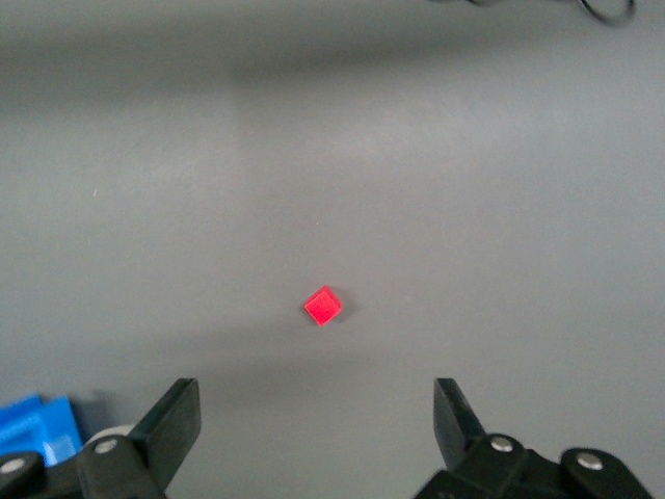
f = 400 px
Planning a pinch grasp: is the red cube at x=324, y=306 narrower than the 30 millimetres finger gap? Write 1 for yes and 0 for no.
0

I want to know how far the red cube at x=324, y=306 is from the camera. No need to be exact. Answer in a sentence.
Seen from the camera, the red cube at x=324, y=306 lies at a depth of 544 millimetres.

